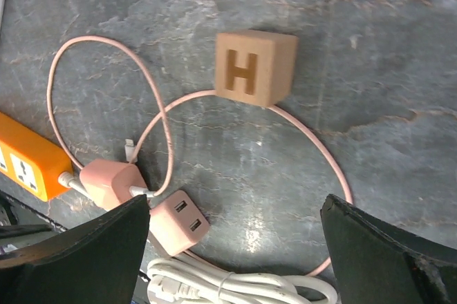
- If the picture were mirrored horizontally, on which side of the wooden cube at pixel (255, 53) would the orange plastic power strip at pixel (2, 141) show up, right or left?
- Right
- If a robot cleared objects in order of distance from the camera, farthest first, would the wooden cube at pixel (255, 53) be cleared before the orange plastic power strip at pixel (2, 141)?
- No
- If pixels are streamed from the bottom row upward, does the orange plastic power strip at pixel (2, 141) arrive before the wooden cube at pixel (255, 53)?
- Yes
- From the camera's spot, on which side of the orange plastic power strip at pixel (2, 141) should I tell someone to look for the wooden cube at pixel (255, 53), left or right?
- Right
